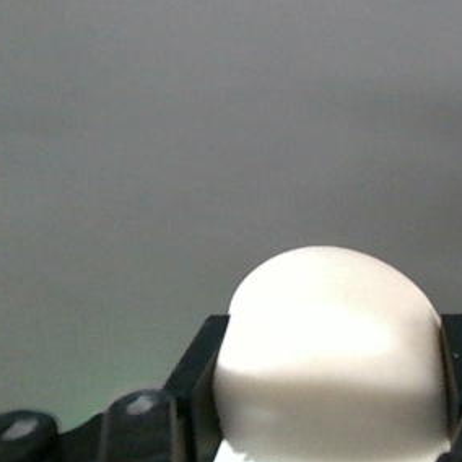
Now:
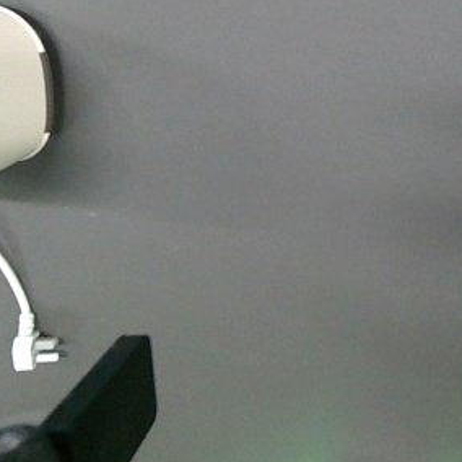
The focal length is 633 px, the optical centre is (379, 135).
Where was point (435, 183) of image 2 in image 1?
[255, 97]
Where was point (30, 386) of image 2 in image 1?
out of view
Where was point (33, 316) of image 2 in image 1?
out of view
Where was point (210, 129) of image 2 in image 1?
[21, 30]
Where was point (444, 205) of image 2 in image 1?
[265, 121]
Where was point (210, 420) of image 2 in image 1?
[26, 343]
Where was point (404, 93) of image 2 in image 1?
[224, 3]
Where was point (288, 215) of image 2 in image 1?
[106, 126]
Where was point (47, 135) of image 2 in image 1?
out of view
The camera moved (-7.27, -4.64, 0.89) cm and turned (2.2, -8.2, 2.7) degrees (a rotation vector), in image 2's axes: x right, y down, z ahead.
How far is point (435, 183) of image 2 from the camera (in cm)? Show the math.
Same point in image 1: (255, 97)
Lens distortion: small
Corrected for the turn = (255, 97) rotated by (-2.2, 8.2, -2.7) degrees = (346, 125)
Parallax in x = 346 - 435 = -89 px
Pixels from centre = 346 - 379 = -33 px
Depth = (focal length × move right - pixels from centre × move ahead) / parallax = (633 × (-7.27) - (-33) × 0.89) / (-89) = (-4601.91 - (-29.37)) / (-89) = -4572.54 / (-89) = 51.4 cm
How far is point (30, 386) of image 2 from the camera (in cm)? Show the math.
Same point in image 1: out of view, so can't triangulate
Estimated depth ≈ 64.4 cm
